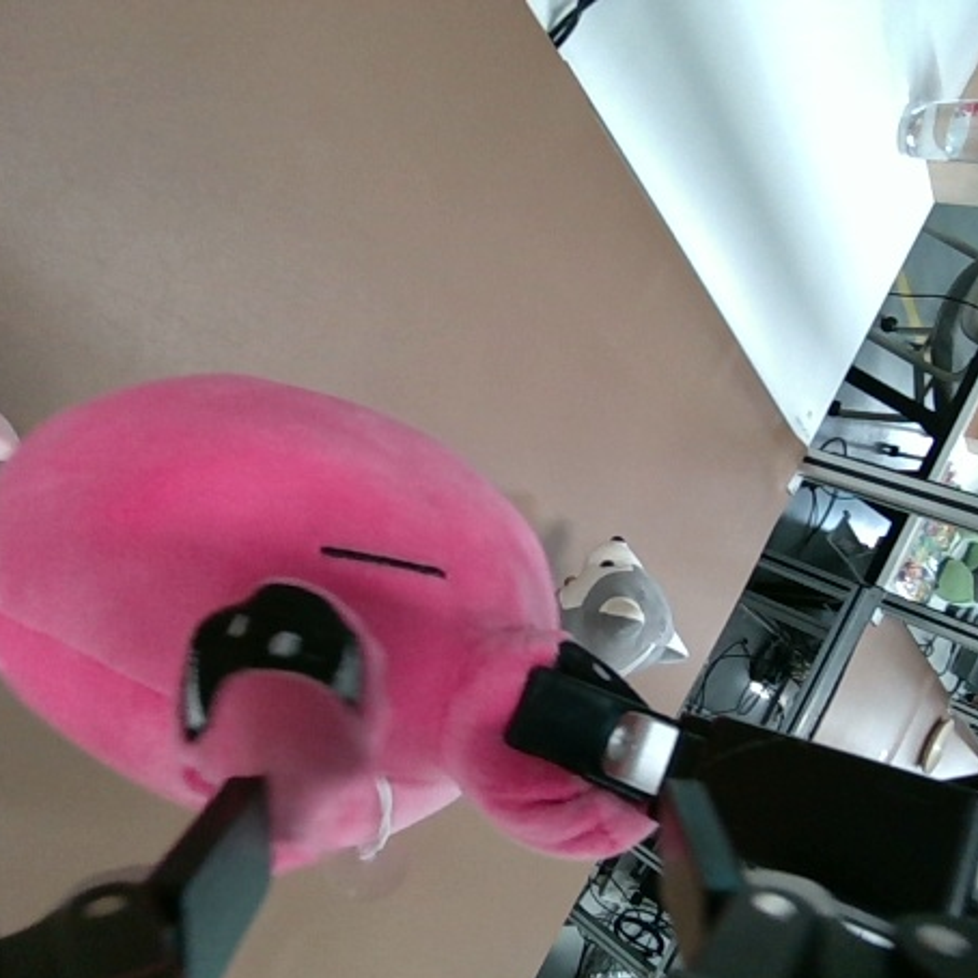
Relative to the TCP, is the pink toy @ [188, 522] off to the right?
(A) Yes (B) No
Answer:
B
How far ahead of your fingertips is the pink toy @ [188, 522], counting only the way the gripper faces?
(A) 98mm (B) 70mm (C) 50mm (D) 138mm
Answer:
C
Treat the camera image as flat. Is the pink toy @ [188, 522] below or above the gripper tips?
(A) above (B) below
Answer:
A
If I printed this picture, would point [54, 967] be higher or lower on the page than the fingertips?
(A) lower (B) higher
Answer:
A
